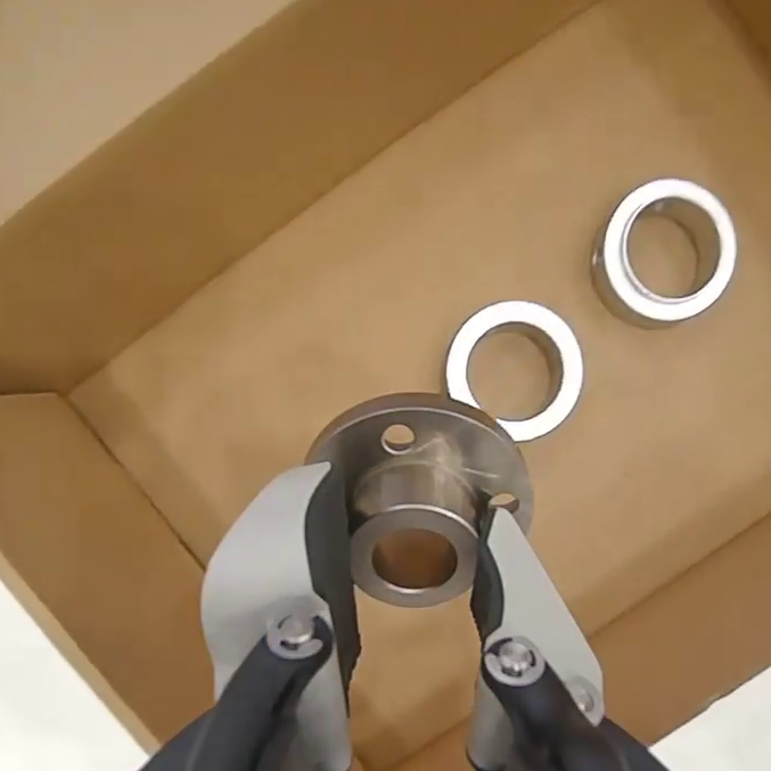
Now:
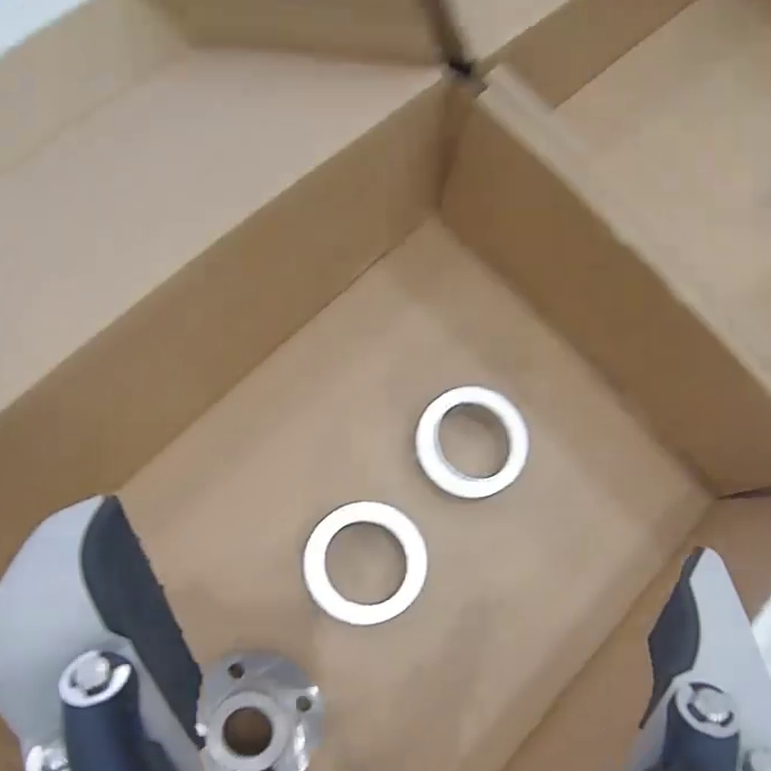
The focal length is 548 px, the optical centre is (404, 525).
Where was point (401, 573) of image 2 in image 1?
[550, 392]
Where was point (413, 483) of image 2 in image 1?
[587, 289]
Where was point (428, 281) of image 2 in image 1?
[659, 35]
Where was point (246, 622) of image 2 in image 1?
hidden
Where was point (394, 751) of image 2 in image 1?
hidden
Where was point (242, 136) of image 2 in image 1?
out of view
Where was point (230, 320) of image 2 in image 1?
[415, 38]
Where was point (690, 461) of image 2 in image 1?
out of view
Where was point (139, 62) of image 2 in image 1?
out of view
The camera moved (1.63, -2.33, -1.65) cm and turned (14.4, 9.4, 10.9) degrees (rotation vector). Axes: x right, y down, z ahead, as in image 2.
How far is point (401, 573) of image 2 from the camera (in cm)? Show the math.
Same point in image 1: (550, 392)
Lens distortion: small
Without the rotation = (550, 392) rotated by (-14.4, -9.4, -10.9) degrees = (441, 518)
Disparity in y = 518 - 573 = -55 px
Pixels from centre = 518 - 525 = -7 px
Depth = (focal length * move down - pixels from centre * move ahead) / disparity = (548 * (-2.33) - (-7) * (-1.65)) / (-55) = (-1276.84 - 11.55) / (-55) = -1288.39 / (-55) = 23.4 cm
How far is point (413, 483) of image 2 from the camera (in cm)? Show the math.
Same point in image 1: (587, 289)
Lens distortion: small
Without the rotation = (587, 289) rotated by (-14.4, -9.4, -10.9) degrees = (452, 425)
Disparity in y = 425 - 483 = -58 px
Pixels from centre = 425 - 525 = -100 px
Depth = (focal length * move down - pixels from centre * move ahead) / disparity = (548 * (-2.33) - (-100) * (-1.65)) / (-58) = (-1276.84 - 165) / (-58) = -1441.84 / (-58) = 24.9 cm
